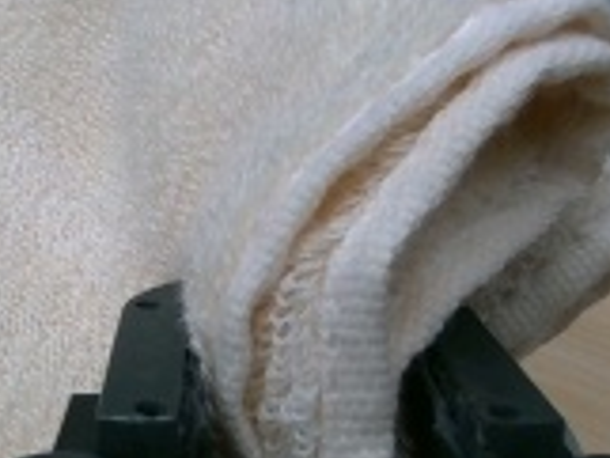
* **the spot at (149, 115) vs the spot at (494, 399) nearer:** the spot at (494, 399)
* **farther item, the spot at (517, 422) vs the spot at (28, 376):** the spot at (28, 376)
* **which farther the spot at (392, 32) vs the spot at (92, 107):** the spot at (92, 107)
